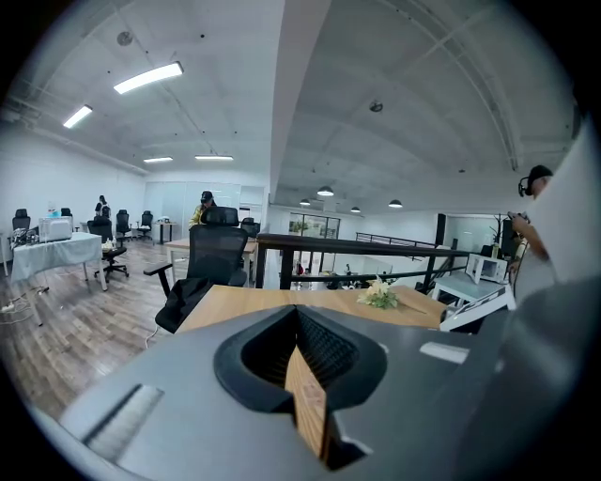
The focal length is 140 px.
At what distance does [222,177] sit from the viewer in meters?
4.74

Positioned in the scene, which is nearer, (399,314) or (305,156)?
(399,314)

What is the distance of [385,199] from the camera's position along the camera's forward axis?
6048 mm

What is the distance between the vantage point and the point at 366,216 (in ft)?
23.80

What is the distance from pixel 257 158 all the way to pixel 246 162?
1.521ft

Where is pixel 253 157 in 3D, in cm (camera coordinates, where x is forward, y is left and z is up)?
(479.4, 169.1, 307.4)

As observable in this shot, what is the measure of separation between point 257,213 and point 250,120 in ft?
10.79

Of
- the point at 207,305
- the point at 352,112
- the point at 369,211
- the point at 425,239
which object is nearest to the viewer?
the point at 207,305

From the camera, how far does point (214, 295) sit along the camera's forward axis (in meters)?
0.54

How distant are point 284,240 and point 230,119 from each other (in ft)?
13.84

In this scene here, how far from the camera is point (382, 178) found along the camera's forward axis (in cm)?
520.8

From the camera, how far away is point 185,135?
323.3 centimetres

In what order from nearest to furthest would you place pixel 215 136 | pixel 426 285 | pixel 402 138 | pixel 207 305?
1. pixel 207 305
2. pixel 426 285
3. pixel 402 138
4. pixel 215 136

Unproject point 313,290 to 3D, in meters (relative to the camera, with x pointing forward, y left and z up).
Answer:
(0.705, -0.079, -0.271)

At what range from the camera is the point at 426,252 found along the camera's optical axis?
986 millimetres

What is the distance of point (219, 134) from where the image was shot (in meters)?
3.53

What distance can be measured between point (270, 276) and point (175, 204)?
4843 mm

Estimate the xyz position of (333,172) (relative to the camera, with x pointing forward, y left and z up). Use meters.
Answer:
(5.499, -1.498, 2.768)

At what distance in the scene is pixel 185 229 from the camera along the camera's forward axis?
4524mm

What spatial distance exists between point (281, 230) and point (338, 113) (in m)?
5.26

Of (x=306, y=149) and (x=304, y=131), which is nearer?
(x=304, y=131)

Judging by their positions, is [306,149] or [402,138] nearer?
[402,138]

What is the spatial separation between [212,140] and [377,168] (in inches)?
234.55
